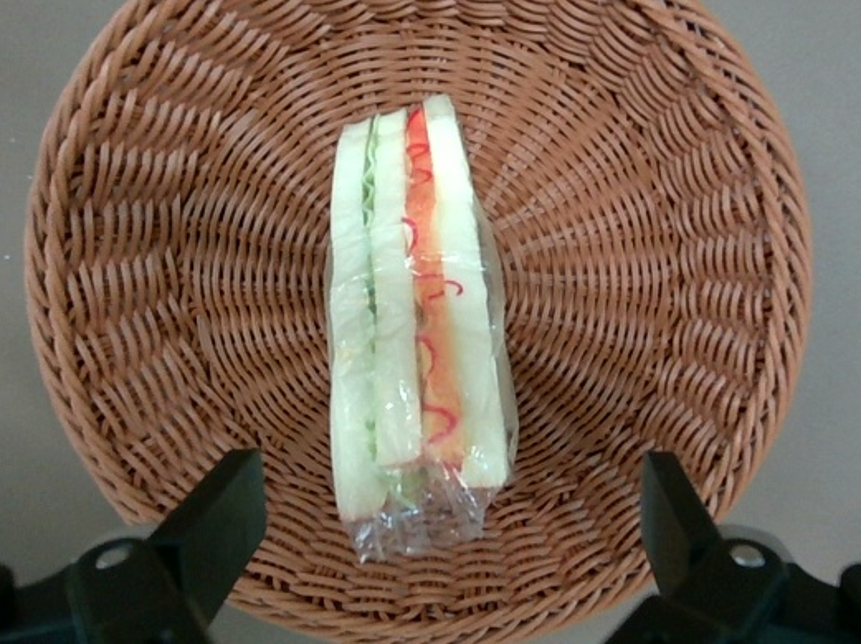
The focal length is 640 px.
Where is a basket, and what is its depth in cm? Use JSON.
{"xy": [666, 182], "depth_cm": 27.4}
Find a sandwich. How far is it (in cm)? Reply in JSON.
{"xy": [415, 347], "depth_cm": 18.1}
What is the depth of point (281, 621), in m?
0.257
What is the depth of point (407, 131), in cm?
22.3
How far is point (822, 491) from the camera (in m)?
0.311
